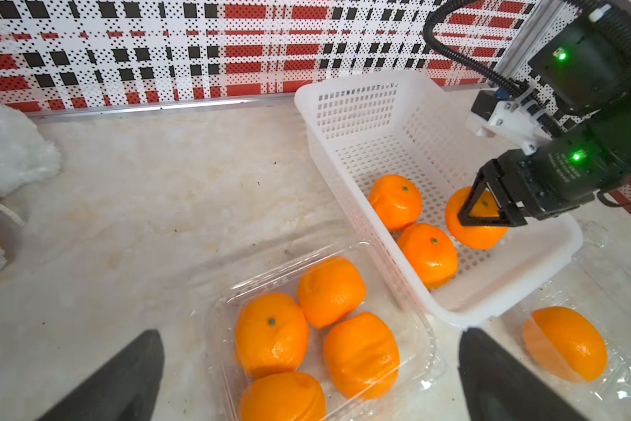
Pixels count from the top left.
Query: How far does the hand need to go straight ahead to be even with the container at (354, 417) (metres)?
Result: 0.11 m forward.
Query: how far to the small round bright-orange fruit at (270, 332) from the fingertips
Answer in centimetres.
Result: About 21 cm.
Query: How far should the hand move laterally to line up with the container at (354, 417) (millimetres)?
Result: Best guess: 45 mm to the right.
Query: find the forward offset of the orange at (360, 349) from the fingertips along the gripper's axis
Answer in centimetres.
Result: That'd be 13 cm.
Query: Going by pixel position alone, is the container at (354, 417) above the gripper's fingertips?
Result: No.
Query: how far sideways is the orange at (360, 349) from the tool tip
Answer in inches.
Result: Estimate: 2 in to the right.
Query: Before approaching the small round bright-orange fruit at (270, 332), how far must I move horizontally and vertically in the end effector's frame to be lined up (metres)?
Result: It's 0.04 m to the left and 0.16 m down.
